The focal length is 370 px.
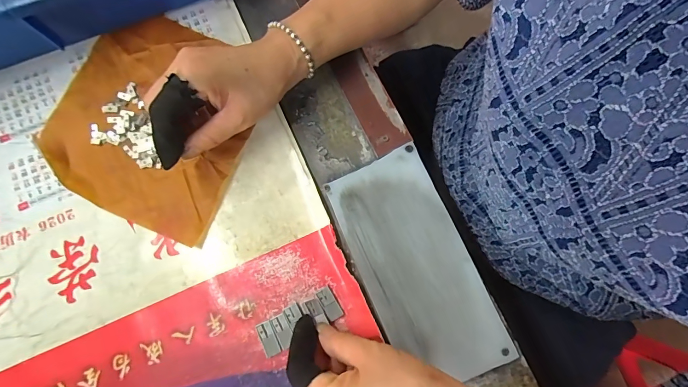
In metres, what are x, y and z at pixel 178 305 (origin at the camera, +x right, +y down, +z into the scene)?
(-0.143, 0.097, 0.318)

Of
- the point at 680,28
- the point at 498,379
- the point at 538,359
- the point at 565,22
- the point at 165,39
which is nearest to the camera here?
the point at 680,28

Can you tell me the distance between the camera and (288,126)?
13.70 inches

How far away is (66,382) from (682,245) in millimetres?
445

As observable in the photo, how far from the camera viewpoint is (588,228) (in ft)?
0.76

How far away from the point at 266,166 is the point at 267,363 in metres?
0.17

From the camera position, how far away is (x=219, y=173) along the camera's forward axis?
337 millimetres

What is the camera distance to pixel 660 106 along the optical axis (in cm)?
19.6

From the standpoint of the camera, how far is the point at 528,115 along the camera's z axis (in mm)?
241

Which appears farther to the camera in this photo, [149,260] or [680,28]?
[149,260]

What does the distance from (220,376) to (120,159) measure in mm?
216

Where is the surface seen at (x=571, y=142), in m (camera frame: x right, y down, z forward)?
(0.147, -0.033, 0.236)

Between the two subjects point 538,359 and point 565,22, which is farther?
point 538,359

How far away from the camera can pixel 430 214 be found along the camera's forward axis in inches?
13.03

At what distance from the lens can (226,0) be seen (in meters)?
0.38

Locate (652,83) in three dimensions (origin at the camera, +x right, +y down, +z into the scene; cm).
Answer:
(16.5, -5.9, 19.6)

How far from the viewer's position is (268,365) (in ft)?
1.01

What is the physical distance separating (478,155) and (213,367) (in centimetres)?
29.1

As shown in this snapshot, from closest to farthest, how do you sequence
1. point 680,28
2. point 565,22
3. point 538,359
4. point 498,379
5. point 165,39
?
point 680,28
point 565,22
point 498,379
point 165,39
point 538,359

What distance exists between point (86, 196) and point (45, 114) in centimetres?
10.0

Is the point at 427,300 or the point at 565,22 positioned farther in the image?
the point at 427,300

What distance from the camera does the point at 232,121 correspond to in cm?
29.5

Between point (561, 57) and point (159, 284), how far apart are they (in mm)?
346
